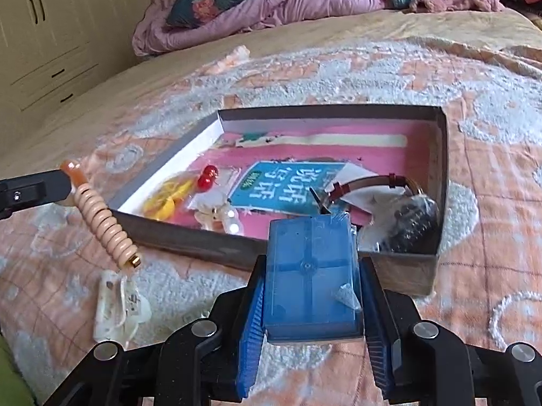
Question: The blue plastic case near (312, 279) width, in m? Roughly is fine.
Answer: 0.03 m.

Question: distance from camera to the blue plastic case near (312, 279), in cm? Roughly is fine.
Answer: 10 cm.

